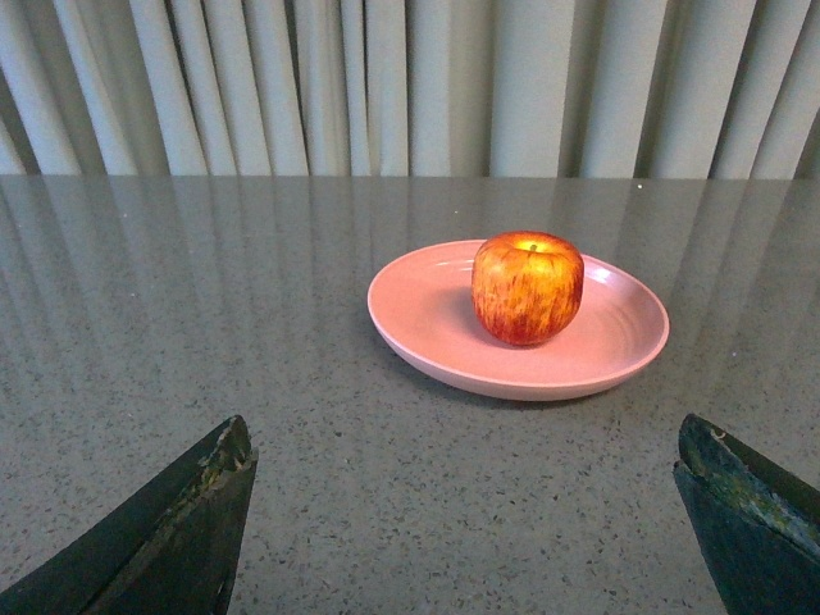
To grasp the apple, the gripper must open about 7 centimeters.
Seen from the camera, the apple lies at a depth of 29 centimeters.
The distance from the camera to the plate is 37 centimeters.
